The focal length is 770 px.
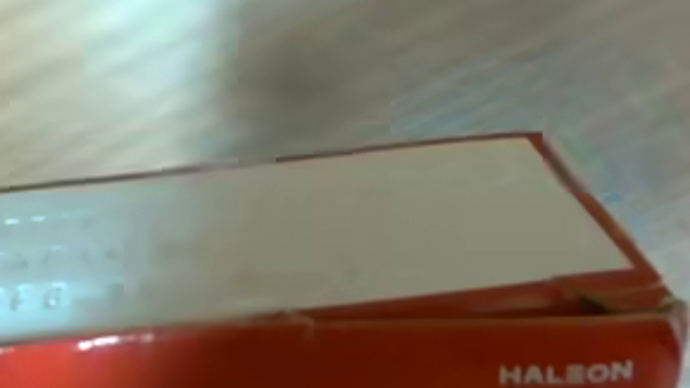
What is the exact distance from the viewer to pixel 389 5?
0.173 meters

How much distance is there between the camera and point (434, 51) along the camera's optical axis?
17.8cm

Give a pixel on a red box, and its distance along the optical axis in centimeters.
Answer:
(262, 379), 5.8 centimeters

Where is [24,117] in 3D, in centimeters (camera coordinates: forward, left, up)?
(18.2, 7.9, 1.9)

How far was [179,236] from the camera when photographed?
6.8 centimetres

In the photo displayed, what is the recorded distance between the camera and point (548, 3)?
17.4cm

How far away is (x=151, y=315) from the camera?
0.192 feet

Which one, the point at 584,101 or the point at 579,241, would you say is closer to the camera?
the point at 579,241

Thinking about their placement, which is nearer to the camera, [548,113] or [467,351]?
[467,351]

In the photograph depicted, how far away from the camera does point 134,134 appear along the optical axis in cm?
18.4

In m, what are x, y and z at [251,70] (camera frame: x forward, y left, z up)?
(0.178, 0.022, 0.029)

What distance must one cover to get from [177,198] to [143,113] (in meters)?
0.114

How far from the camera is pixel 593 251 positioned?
66 mm

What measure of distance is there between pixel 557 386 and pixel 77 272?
1.54 inches

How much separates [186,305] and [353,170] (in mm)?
26

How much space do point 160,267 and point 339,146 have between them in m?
0.124

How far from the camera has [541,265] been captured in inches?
2.53
